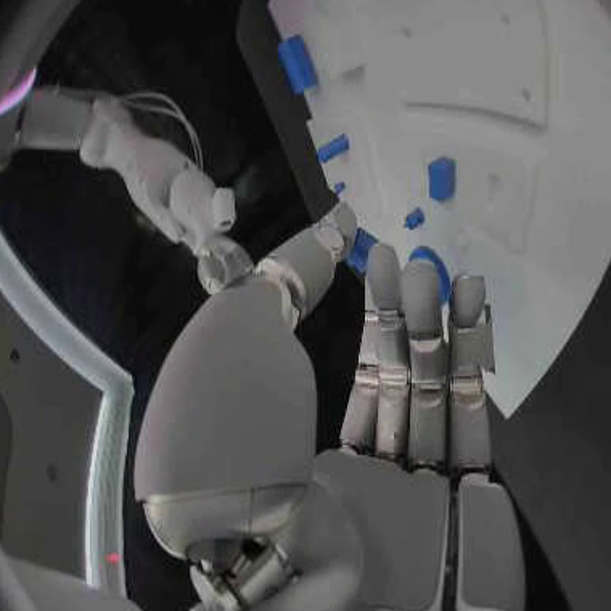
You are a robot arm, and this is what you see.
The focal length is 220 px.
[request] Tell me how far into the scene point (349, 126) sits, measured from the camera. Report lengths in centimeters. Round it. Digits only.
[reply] 24
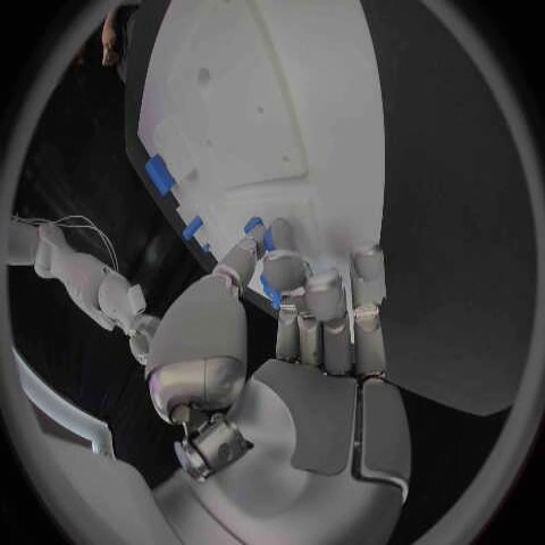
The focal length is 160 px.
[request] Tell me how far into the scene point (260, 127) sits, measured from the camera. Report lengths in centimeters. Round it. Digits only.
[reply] 9
